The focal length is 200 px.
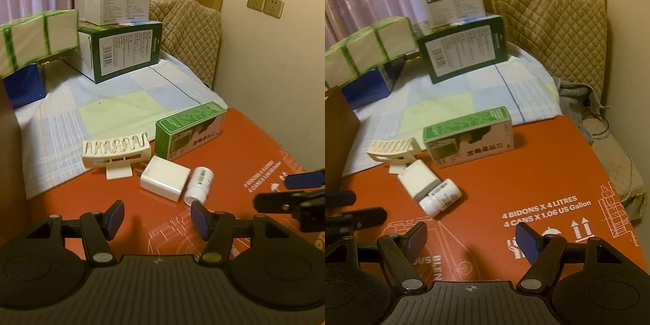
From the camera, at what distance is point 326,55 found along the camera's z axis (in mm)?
323

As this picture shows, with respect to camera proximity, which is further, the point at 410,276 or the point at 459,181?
the point at 459,181

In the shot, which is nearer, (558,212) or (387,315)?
(387,315)

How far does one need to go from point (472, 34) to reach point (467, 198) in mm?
368

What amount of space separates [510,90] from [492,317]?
1.290 ft

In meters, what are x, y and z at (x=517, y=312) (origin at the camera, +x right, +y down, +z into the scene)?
(0.009, 0.040, 0.043)

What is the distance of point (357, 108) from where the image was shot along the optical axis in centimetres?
46.1

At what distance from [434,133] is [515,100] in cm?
17.9

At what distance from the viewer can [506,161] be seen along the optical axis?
279mm

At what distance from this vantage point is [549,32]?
1.789ft

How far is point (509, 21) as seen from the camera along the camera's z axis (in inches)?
20.19

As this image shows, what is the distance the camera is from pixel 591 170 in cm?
24.9

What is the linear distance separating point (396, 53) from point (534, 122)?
0.370 metres

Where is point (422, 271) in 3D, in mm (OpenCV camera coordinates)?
(-72, 121, 195)

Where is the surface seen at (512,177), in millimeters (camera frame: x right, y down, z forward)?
(32, 19, 261)

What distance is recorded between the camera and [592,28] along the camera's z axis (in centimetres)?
53.0

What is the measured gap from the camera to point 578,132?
296 mm

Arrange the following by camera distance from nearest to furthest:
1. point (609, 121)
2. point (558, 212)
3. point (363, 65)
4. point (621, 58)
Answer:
1. point (558, 212)
2. point (363, 65)
3. point (621, 58)
4. point (609, 121)

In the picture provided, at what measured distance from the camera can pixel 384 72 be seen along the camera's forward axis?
442mm

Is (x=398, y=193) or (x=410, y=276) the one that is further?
(x=398, y=193)

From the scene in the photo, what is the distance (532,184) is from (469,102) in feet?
0.696

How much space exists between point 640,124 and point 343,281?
0.877 metres

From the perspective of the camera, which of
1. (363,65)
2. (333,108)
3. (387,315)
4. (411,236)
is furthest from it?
(363,65)
